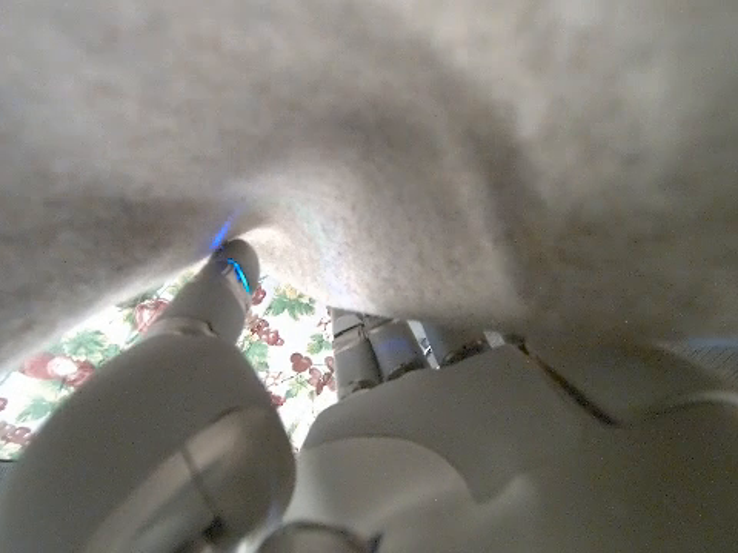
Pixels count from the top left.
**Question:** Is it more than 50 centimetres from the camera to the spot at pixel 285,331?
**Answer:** Yes

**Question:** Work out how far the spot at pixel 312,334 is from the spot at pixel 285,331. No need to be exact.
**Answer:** ~6 centimetres

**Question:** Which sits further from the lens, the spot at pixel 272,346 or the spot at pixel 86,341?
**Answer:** The spot at pixel 272,346 is more distant.

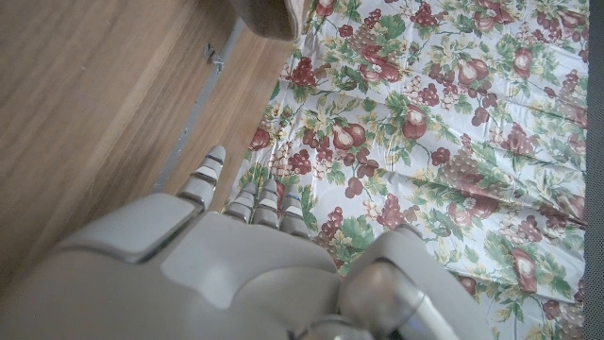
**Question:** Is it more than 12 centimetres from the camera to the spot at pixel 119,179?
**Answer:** Yes

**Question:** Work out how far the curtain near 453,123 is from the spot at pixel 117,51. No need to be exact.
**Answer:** ~69 centimetres

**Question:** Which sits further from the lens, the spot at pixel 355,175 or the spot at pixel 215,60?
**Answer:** The spot at pixel 355,175 is more distant.

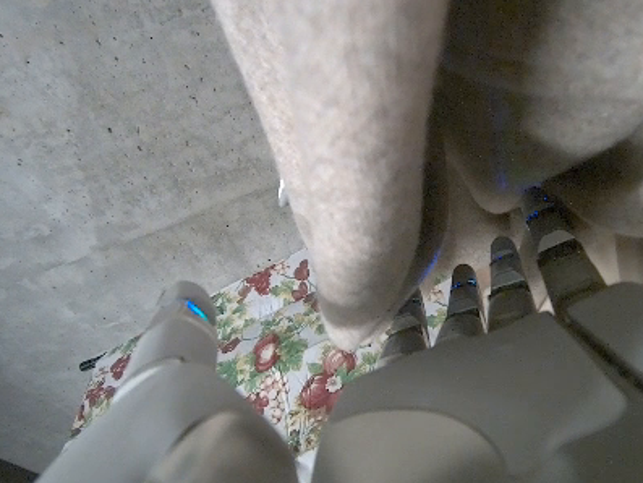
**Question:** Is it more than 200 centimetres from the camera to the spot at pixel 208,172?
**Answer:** No

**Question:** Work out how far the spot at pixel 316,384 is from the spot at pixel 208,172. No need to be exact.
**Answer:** ~51 centimetres

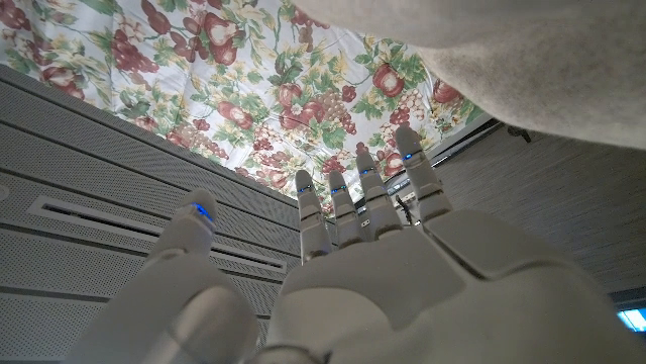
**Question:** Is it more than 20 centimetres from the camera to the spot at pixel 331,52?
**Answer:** Yes

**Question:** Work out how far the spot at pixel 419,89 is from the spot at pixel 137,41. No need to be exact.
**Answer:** ~69 centimetres

